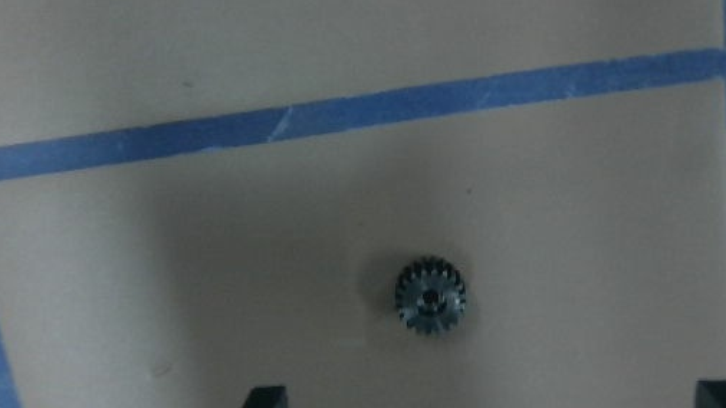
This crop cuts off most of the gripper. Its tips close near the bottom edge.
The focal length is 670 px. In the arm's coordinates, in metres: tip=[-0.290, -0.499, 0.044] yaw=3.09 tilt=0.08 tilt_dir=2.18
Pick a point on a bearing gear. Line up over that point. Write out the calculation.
Bearing gear: at (429, 285)
Going straight down, the gripper lands at: (466, 309)
Offset right in the image ~ -0.013 m
Offset up in the image ~ 0.011 m
Image right, in the arm's axes = (cos(yaw), sin(yaw)) = (cos(3.09), sin(3.09)) = (-0.999, 0.052)
Image up, in the arm's axes = (-sin(yaw), cos(yaw)) = (-0.052, -0.999)
Move = offset right * image right + offset up * image up = -0.013 * (-0.999, 0.052) + 0.011 * (-0.052, -0.999) = (0.012, -0.012) m
Goal = tip + move = (-0.290, -0.499) + (0.012, -0.012) = (-0.278, -0.511) m
Length of the move = sqrt(0.012**2 + (-0.012)**2) = 0.017 m
Already lined up (within 0.02 m)? 0.017 < 0.02, so yes
